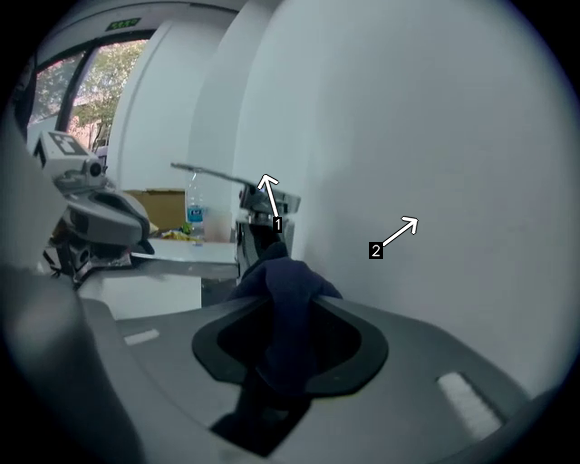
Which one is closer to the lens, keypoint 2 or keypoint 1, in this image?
keypoint 2
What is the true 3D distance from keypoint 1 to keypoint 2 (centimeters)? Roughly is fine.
about 26 cm
